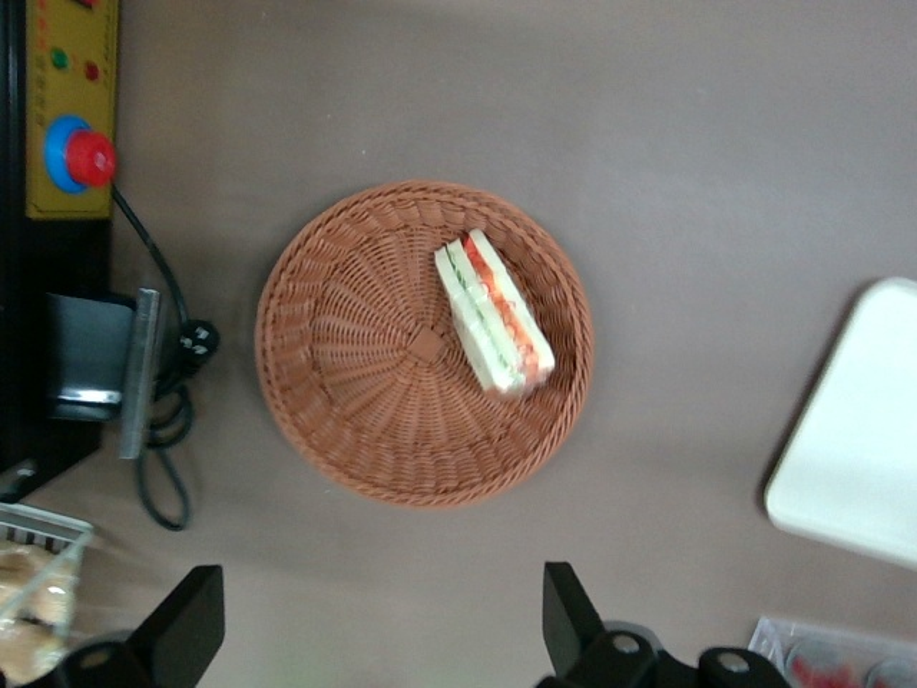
Input: Would the basket at (370, 387) fit inside a box that only just holds the plastic-wrapped sandwich?
Output: no
Input: Would a sticker reading 'bigger of the pair' be misplaced if it went on the basket at (370, 387) rather than the plastic-wrapped sandwich?
Output: no
